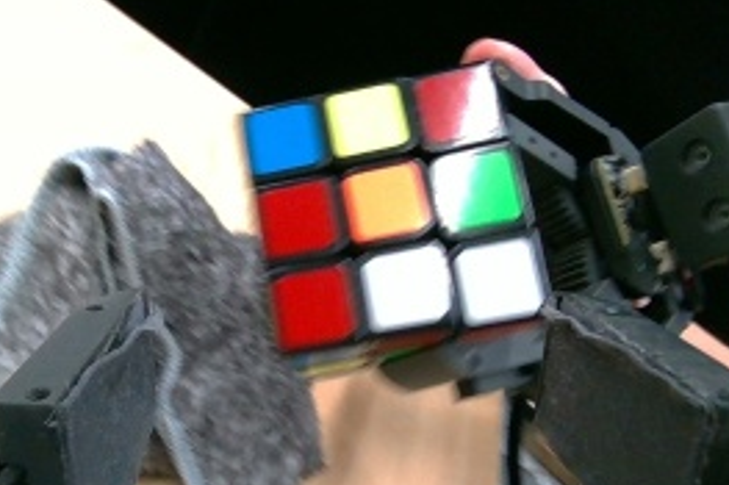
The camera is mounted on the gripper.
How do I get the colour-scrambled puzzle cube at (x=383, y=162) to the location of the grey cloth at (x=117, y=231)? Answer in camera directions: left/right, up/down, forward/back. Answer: left: 77mm, down: 7mm and forward: 60mm
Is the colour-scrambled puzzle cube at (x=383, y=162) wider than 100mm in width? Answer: no
